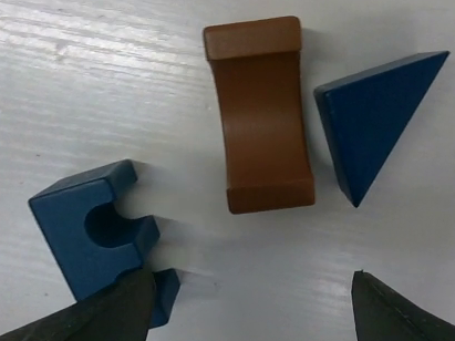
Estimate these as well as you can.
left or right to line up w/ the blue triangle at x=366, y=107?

Right

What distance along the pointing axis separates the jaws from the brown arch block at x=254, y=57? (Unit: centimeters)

4.4 centimeters

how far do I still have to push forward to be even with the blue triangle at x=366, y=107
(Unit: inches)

1.4 inches

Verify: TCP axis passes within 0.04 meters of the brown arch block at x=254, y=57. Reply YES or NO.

NO

